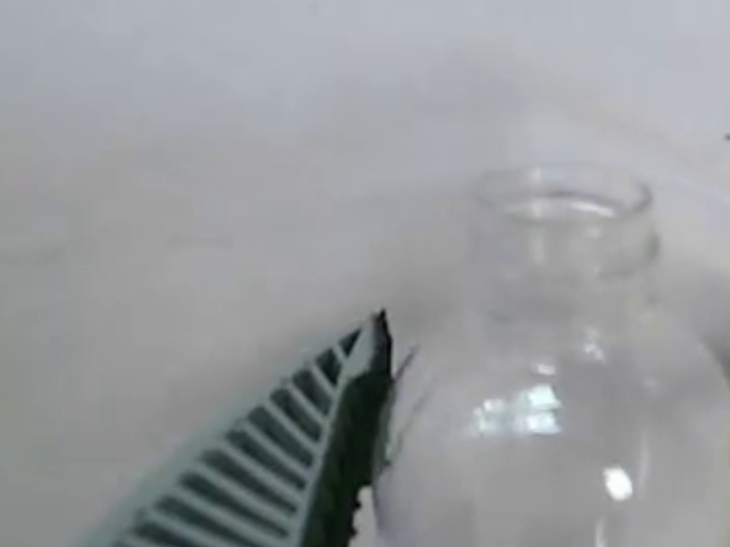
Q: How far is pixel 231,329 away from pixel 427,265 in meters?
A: Approximately 0.033 m
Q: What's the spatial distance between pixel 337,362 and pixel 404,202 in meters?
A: Approximately 0.027 m
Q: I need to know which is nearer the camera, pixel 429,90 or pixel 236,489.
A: Pixel 236,489
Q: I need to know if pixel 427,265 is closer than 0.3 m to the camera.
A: Yes
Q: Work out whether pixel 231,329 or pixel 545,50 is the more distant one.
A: Pixel 231,329
